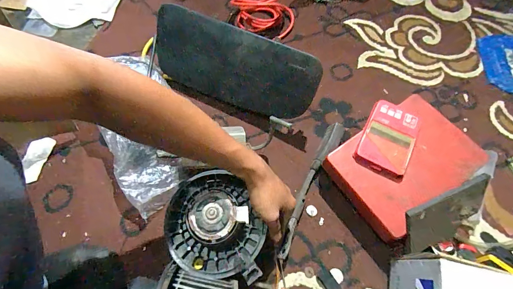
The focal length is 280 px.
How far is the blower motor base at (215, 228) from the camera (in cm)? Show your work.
Endpoints: (215, 170), (215, 278)
Physical span ≈ 16.1 cm
Span in pixels = 278 − 170 = 108 px
Depth = focal length × physical span ÷ span in pixels = 280 × 16.1 ÷ 108 = 41.7 cm
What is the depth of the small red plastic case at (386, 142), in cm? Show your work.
Endpoints: (401, 107), (375, 167)
Physical span ≈ 11.8 cm
Span in pixels = √((401 − 375)² + (167 − 107)²) = 65 px
Depth = focal length × physical span ÷ span in pixels = 280 × 11.8 ÷ 65 = 50.8 cm
